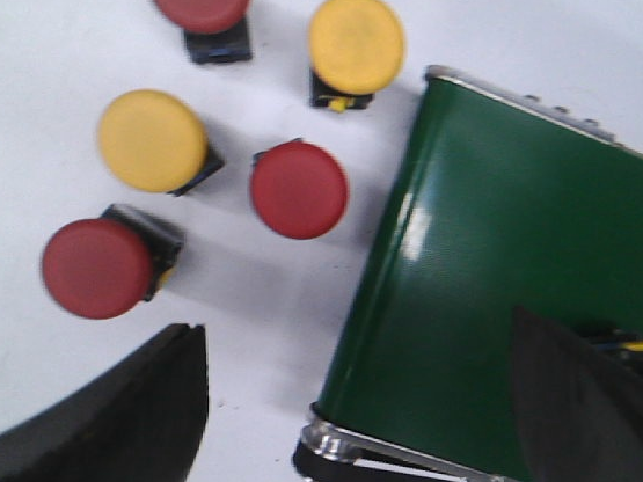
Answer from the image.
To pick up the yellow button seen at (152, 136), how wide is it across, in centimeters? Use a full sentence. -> Side to side, the width of the yellow button seen at (152, 136) is about 3.8 cm.
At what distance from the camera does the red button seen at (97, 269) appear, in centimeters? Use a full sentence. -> Measured from the camera, the red button seen at (97, 269) is 21.0 cm away.
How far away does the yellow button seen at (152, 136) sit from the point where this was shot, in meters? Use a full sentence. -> In camera coordinates, the yellow button seen at (152, 136) has a depth of 0.209 m.
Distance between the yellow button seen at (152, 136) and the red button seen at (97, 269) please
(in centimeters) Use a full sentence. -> The Euclidean distance from the yellow button seen at (152, 136) to the red button seen at (97, 269) measures 5.3 cm.
